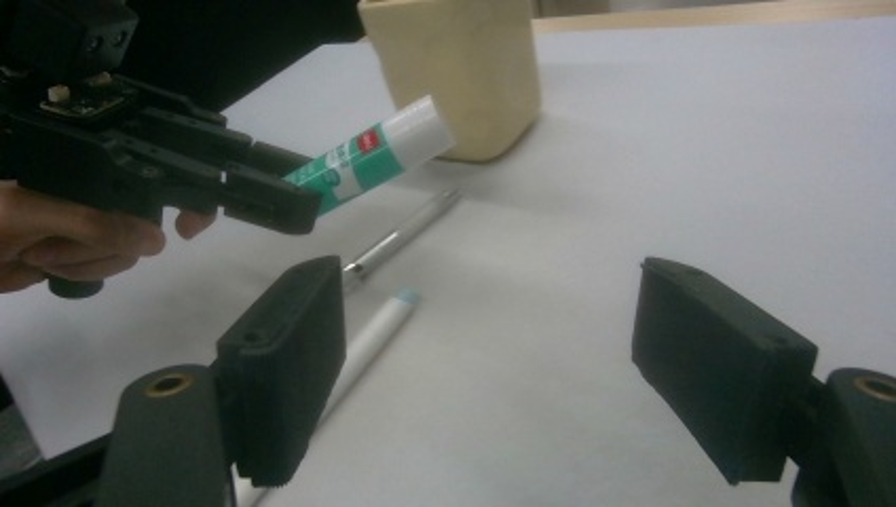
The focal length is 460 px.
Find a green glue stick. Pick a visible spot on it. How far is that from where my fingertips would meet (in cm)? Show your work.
Where the fingertips would meet: at (483, 280), depth ≈ 11.2 cm
Green glue stick: at (408, 140), depth ≈ 20.1 cm
Forward = object depth - fingertip depth = 20.1 - 11.2 = 8.9 cm
Right of the fingertips ≈ -2.6 cm
Down from the fingertips ≈ -5.6 cm
Distance = √(forward² + right² + down²) = √(8.9² + (-2.6)² + (-5.6)²) = 10.8 cm
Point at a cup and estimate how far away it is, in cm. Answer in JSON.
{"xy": [453, 45], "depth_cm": 25.8}
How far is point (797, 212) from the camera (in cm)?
21.3
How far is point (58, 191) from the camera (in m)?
0.18
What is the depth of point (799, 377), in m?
0.07
